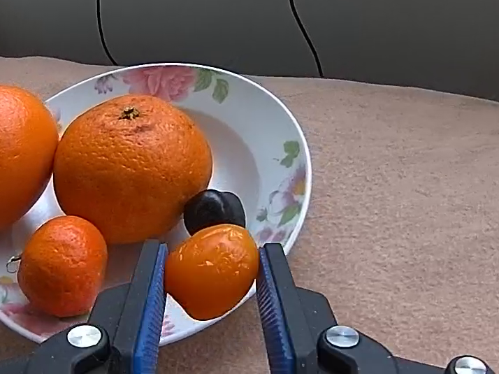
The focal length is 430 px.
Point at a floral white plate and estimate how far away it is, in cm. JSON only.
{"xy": [261, 131], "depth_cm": 22.3}
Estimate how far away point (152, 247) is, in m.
0.115
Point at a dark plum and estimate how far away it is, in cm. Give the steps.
Pixel: (213, 210)
Endpoints: (183, 214), (242, 206)
Apparent size = √((242 - 183)² + (214 - 206)²) = 60 px
Real size ≈ 2.5 cm
Distance from the camera = focal length · real size / apparent size = 430 · 2.5 / 60 = 17.9 cm
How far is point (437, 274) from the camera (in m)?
0.173
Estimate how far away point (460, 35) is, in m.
0.350
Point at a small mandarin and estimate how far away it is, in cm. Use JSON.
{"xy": [212, 279], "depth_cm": 10.9}
